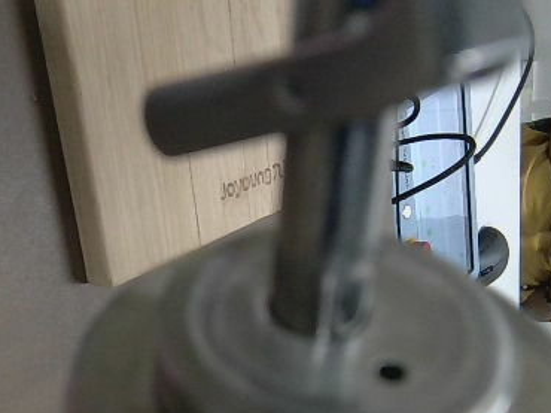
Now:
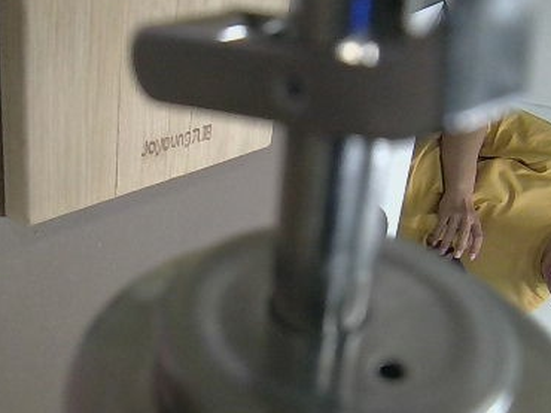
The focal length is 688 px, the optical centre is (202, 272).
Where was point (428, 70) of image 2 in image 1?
moved
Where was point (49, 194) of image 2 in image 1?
[129, 251]
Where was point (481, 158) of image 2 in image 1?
out of view
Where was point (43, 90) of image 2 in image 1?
[105, 144]
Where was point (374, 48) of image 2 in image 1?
moved
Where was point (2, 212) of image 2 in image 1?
[84, 277]
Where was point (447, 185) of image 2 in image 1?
out of view
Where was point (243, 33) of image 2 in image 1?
moved
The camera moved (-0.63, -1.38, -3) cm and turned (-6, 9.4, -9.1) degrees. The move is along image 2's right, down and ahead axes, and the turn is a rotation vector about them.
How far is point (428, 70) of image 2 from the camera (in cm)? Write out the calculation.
Same point in image 1: it moved, so can't triangulate
Depth by eye ≈ 9.6 cm
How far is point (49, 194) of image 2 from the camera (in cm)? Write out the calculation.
Same point in image 1: (129, 251)
Lens distortion: small
Without the rotation = (129, 251) rotated by (6, -9.4, 9.1) degrees = (21, 156)
Disparity in y = 156 - 194 = -38 px
Pixels from centre = 156 - 272 = -116 px
Depth = (focal length · move down - pixels from centre · move ahead) / disparity = (688 · (-1.38) - (-116) · (-3)) / (-38) = (-949.44 - 348) / (-38) = -1297.44 / (-38) = 34.1 cm
